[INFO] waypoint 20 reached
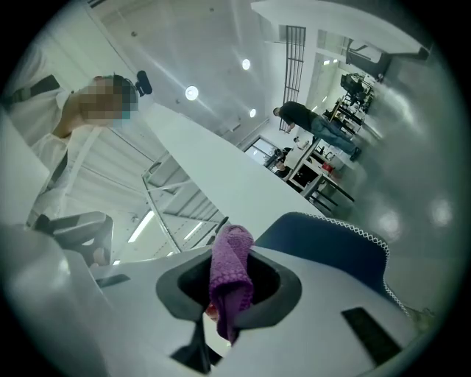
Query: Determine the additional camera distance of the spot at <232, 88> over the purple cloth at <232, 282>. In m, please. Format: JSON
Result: {"value_m": 3.677}
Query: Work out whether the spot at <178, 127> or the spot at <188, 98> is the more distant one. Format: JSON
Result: {"value": "spot at <188, 98>"}
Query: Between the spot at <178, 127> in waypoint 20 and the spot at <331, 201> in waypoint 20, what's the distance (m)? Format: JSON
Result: {"value_m": 1.597}
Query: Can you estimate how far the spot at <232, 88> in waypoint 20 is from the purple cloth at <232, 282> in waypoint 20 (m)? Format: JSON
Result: {"value_m": 5.725}
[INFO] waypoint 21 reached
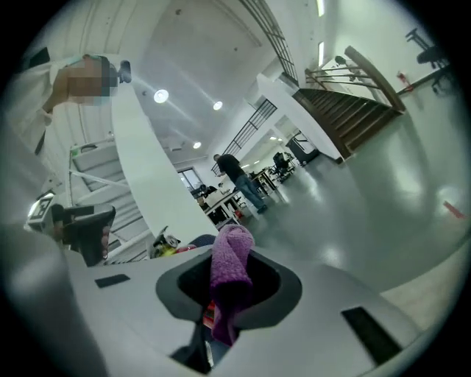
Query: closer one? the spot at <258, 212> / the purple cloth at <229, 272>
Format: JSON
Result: {"value": "purple cloth at <229, 272>"}
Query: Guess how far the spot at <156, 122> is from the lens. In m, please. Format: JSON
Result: {"value_m": 3.466}
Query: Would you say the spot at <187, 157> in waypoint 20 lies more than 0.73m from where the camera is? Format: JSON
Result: {"value": false}
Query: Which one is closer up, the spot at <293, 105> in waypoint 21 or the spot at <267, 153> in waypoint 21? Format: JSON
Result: {"value": "spot at <293, 105> in waypoint 21"}
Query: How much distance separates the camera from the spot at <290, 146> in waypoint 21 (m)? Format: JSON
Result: {"value_m": 3.392}
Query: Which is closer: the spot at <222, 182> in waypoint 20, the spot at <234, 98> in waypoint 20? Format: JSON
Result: {"value": "spot at <222, 182> in waypoint 20"}
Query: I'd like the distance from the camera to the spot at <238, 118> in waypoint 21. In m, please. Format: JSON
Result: {"value_m": 5.110}
